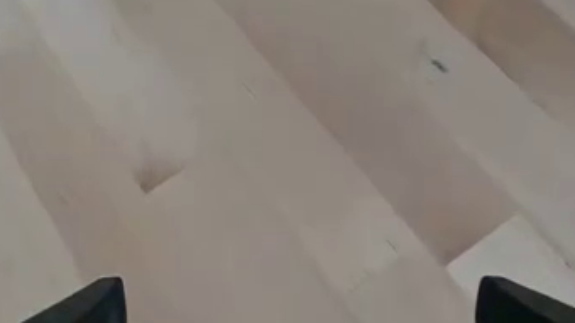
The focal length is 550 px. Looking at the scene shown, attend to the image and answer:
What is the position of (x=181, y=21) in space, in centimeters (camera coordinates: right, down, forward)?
(-6.2, -8.1, 32.3)

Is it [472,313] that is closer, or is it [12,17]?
[472,313]

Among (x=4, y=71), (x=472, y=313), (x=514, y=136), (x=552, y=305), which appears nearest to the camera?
(x=552, y=305)

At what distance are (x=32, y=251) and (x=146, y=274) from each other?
0.200ft

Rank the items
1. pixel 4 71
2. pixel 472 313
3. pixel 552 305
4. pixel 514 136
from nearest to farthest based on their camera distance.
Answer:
pixel 552 305 < pixel 472 313 < pixel 514 136 < pixel 4 71

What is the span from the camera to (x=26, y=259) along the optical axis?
26.5 centimetres

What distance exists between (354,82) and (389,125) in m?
0.032

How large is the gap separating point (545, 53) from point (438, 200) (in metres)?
0.104

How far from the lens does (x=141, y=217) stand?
0.272m

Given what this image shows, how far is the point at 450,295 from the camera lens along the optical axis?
24.8 cm

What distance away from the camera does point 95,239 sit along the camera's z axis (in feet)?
0.879

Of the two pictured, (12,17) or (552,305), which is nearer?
(552,305)

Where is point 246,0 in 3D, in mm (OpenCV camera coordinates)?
(-25, -92, 327)

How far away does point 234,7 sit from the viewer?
12.82 inches

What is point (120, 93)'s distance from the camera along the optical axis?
0.304m

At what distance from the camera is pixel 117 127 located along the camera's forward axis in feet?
0.967

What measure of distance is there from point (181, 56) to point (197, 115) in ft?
0.131

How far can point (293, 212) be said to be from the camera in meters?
0.269

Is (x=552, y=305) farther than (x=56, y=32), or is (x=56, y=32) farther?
(x=56, y=32)

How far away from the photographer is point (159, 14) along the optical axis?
32.6 centimetres

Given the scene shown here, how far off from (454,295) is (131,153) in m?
0.176

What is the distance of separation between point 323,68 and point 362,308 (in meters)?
0.131

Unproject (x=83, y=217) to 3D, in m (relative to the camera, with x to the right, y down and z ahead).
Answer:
(-0.104, 0.028, 0.273)
